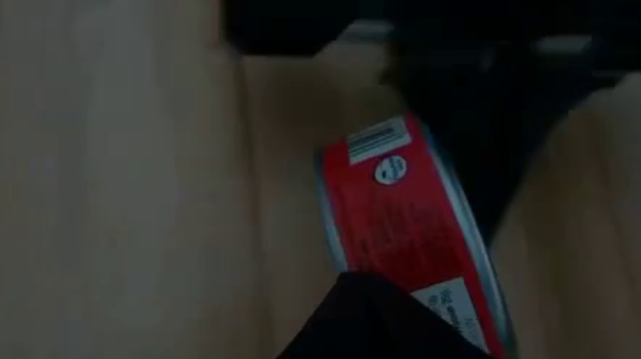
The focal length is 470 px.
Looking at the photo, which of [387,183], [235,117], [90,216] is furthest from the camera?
[235,117]

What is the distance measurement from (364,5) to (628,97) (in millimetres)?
171

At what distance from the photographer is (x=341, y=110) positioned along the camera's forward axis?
7.96 inches

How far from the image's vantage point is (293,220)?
0.18 m

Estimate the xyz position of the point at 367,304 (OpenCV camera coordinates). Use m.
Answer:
(0.008, 0.023, 0.084)

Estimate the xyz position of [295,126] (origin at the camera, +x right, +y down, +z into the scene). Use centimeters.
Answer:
(-1.1, -2.1, 19.6)

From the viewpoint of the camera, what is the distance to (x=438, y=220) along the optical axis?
112mm

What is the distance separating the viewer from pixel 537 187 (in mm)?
211

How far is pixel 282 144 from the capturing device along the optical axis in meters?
0.19

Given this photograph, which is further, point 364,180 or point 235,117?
point 235,117

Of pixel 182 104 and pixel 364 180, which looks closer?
pixel 364 180

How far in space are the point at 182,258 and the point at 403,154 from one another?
0.311 feet

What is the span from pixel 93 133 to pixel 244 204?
0.206 ft

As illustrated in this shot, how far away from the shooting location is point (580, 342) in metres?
0.19

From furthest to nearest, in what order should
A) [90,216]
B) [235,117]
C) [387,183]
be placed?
[235,117]
[90,216]
[387,183]

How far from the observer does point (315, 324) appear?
0.245ft

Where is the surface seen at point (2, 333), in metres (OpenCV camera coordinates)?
(-0.106, 0.051, 0.152)

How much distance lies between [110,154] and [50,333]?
6.7 centimetres

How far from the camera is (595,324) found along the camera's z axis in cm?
19.7

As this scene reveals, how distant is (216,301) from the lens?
169 mm

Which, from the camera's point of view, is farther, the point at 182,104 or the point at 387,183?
the point at 182,104

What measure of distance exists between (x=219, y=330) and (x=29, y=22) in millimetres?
141

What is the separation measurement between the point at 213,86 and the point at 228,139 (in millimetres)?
24
